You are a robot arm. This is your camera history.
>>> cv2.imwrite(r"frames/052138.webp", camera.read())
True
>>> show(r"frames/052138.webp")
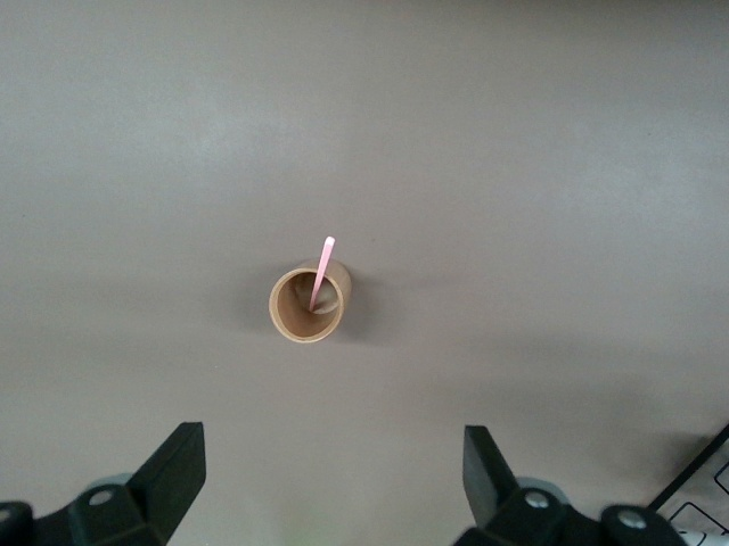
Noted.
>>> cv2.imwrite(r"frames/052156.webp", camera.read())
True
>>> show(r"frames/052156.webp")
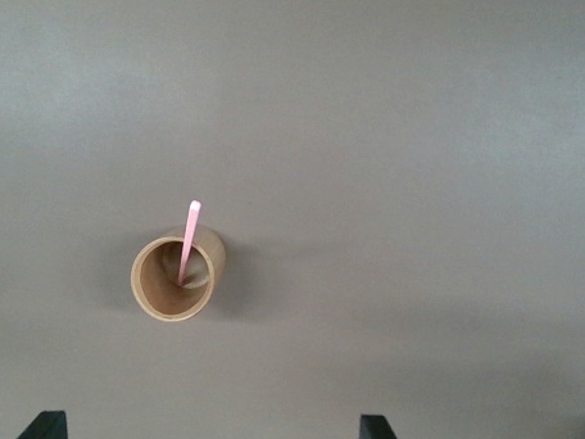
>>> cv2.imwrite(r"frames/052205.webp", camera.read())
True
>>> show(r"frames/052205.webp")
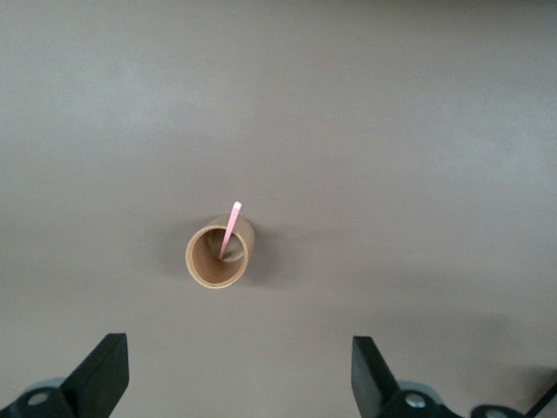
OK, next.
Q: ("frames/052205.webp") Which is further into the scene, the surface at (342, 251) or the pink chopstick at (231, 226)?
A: the surface at (342, 251)
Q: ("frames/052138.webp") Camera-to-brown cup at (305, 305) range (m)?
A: 0.577m
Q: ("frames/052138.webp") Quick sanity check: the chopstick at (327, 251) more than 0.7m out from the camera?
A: no
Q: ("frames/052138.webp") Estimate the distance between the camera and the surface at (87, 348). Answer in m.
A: 0.620m
